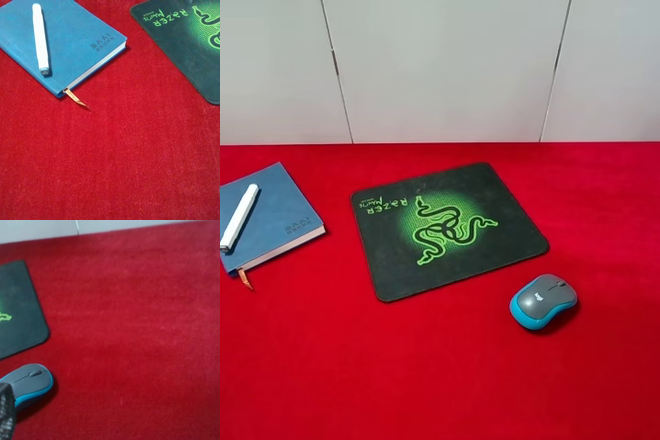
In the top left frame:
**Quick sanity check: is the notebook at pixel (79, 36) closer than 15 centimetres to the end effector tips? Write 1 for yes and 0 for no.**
0

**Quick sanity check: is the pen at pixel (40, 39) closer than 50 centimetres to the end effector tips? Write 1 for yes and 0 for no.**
1

